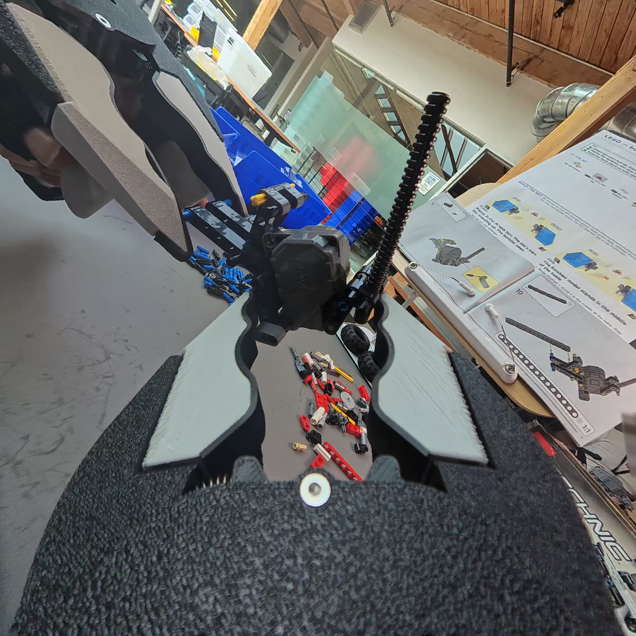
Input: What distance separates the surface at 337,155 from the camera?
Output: ~196.2 in
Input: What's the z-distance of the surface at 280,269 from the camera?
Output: ~4.8 in
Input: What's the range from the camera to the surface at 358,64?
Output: ~186.7 in
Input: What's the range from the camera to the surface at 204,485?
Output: ~2.5 in
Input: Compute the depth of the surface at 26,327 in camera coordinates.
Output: ~6.1 in
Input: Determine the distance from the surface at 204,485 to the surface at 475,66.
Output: ~209.4 in
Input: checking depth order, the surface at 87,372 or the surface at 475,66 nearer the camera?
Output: the surface at 87,372
